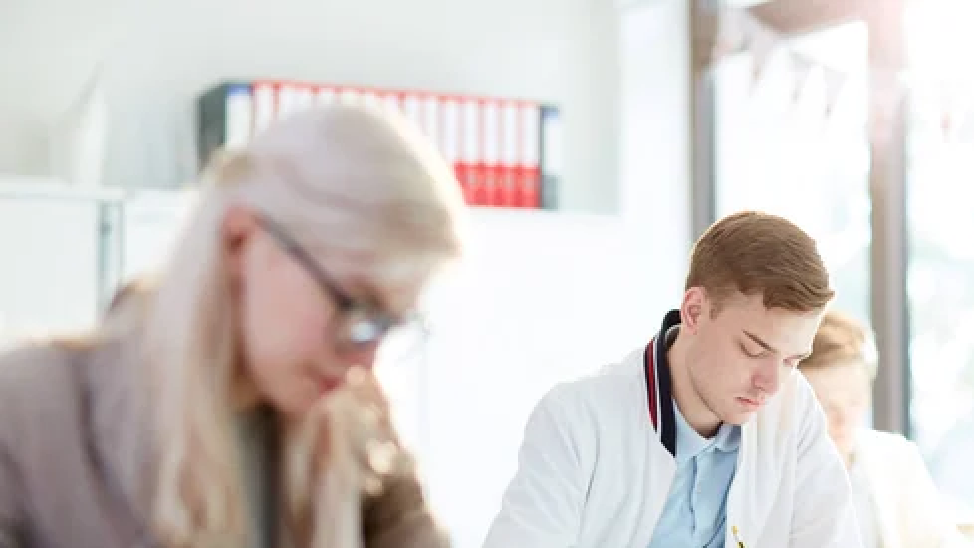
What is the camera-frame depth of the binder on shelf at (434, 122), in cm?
555.9
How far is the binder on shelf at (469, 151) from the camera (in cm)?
559.4
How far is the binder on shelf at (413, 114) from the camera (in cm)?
554.7
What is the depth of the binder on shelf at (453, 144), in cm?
557.0
